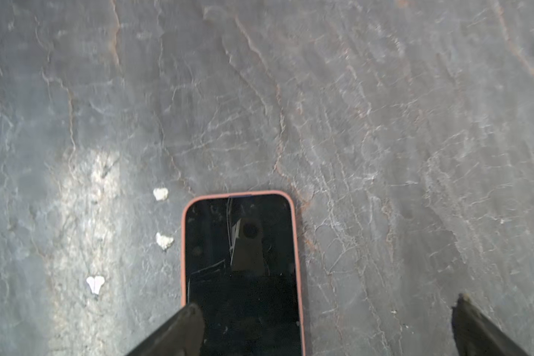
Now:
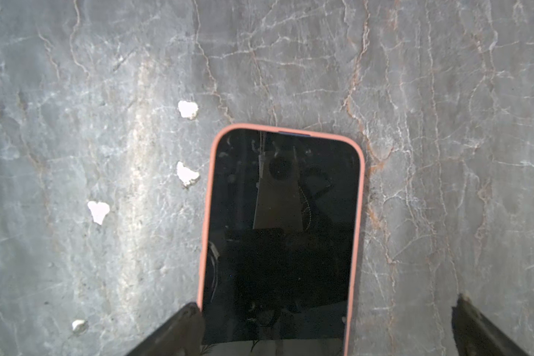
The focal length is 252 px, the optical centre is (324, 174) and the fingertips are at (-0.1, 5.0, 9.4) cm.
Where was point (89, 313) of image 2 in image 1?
out of view
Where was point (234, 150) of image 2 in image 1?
[198, 215]
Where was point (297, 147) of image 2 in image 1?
[243, 204]
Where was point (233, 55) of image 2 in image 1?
[190, 151]
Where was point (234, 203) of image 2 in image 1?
[204, 254]
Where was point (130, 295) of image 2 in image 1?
[125, 346]
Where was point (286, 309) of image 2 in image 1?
[252, 329]
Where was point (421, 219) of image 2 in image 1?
[345, 237]
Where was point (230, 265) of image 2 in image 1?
[205, 300]
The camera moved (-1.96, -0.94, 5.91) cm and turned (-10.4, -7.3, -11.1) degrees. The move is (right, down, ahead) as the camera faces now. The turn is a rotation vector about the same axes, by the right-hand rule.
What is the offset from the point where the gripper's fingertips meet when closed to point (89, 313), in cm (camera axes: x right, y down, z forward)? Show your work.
In image 1: out of view, so can't triangulate
Depth by eye ≈ 11.6 cm
Right of the camera ≈ -10.9 cm
Down from the camera ≈ 6.0 cm
Offset = (right, down, depth) - fingertips = (-10.9, 6.0, 11.6) - (-0.1, 5.0, 9.4) = (-10.8, 1.0, 2.2) cm
If I closed now, would that point be between the fingertips? no
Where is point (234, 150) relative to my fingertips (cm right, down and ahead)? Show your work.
In image 1: (198, 215)
Lens distortion: small
Corrected for the turn = (198, 215) rotated by (10.4, 7.3, 11.1) degrees = (235, 148)
Parallax in y = 148 - 150 = -2 px, too small to triangulate
Depth by eye ≈ 11.7 cm
Right of the camera = (x - centre x) · depth / focal length = (234 - 324) · 11.7 / 252 = -4.2 cm
Down from the camera = (y - centre y) · depth / focal length = (150 - 174) · 11.7 / 252 = -1.1 cm
Offset = (right, down, depth) - fingertips = (-4.2, -1.1, 11.7) - (-0.1, 5.0, 9.4) = (-4.1, -6.1, 2.3) cm
If I closed now, would that point be between the fingertips? no
